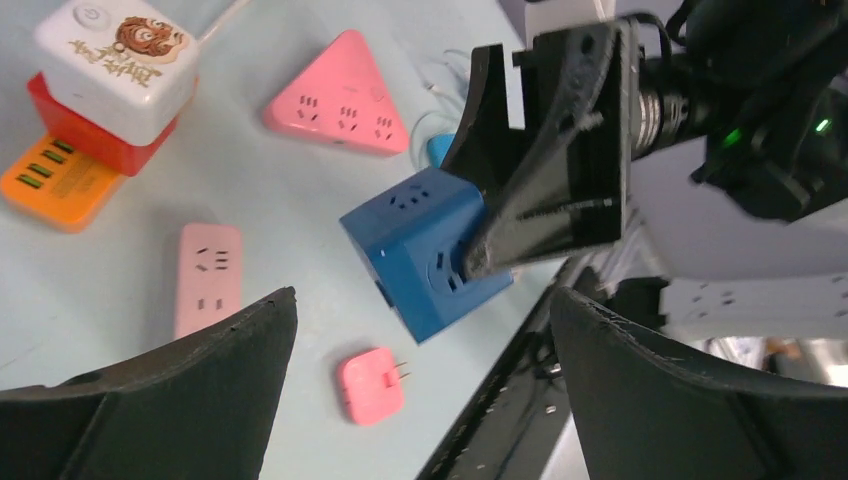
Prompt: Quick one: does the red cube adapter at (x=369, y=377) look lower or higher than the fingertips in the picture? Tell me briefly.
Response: In the picture, the red cube adapter at (x=369, y=377) appears lower than the fingertips.

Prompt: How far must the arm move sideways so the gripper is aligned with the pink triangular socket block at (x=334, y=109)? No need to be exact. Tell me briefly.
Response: Best guess: 9 centimeters to the left.

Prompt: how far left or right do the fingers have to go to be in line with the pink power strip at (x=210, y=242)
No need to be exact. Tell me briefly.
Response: From here, 17 centimeters to the left.

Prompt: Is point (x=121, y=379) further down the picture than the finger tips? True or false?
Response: True.

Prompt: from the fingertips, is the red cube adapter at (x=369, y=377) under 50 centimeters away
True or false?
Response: true

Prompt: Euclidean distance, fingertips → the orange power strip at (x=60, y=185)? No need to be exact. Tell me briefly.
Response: Estimated at 29 centimeters.

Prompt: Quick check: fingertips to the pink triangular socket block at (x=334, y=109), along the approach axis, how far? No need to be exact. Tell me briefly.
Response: Close to 29 centimeters.

